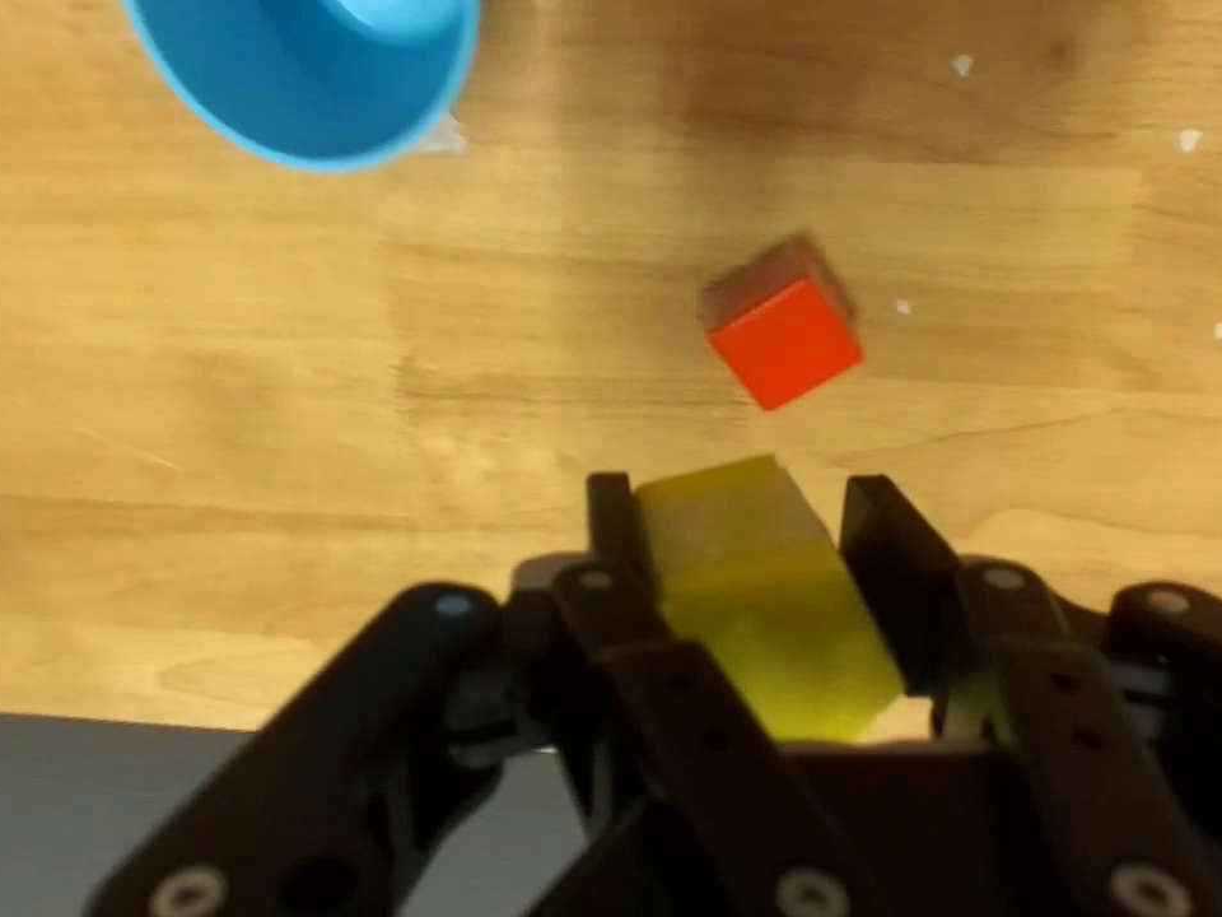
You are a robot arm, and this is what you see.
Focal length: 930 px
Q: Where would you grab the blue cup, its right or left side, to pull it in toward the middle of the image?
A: right
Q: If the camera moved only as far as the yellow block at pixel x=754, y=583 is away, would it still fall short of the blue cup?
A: yes
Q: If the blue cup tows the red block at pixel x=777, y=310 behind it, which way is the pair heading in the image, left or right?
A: left
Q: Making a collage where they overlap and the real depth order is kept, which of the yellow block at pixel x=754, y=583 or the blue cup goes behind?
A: the blue cup
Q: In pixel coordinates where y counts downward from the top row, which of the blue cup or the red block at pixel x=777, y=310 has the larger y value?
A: the red block
